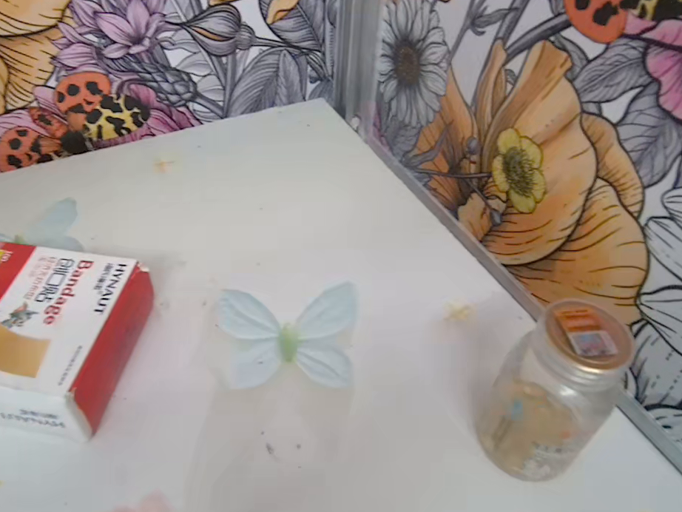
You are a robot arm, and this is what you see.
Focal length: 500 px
the small jar seen at (545,411) span: 100mm
